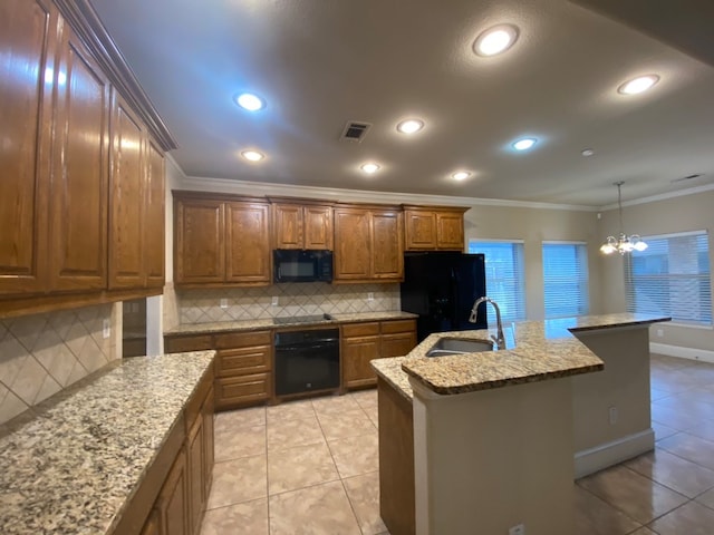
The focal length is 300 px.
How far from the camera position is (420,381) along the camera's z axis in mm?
1068

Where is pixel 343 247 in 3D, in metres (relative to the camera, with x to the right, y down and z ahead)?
(-0.18, -0.25, 3.85)

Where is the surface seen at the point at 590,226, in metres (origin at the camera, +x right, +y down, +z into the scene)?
(4.44, -0.77, 5.68)

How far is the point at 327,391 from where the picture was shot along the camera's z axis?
3521mm

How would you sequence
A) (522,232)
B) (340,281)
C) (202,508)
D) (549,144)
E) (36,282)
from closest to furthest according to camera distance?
(36,282)
(202,508)
(549,144)
(340,281)
(522,232)

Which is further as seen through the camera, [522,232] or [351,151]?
[522,232]

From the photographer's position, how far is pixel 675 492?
190 centimetres

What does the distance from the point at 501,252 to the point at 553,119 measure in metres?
3.01

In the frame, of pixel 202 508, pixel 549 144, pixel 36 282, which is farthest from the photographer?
pixel 549 144

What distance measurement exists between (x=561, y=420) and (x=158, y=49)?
267cm

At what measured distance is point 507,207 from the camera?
5.07 meters

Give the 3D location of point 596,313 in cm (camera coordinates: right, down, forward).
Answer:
(453, 88, 565)

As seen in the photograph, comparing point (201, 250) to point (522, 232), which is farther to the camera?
point (522, 232)

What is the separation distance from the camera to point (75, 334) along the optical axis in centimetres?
159

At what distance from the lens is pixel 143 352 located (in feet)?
9.03

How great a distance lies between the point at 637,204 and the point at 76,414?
24.3 ft

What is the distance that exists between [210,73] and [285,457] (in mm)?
2719

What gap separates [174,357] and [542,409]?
2194mm

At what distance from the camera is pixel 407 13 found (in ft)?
4.57

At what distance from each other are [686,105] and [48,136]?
374 cm

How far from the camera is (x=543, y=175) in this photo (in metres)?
3.76

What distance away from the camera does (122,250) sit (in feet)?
4.78

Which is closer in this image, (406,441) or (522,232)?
(406,441)
